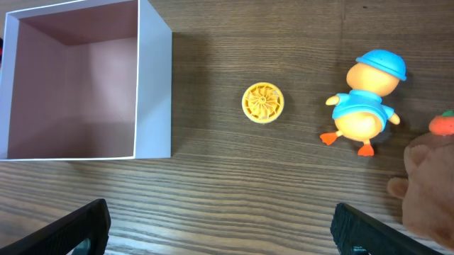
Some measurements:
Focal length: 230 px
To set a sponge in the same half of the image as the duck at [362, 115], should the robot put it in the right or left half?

right

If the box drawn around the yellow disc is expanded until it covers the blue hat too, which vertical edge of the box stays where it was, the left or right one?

left

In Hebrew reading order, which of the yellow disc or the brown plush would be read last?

the yellow disc

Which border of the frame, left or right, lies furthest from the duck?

left

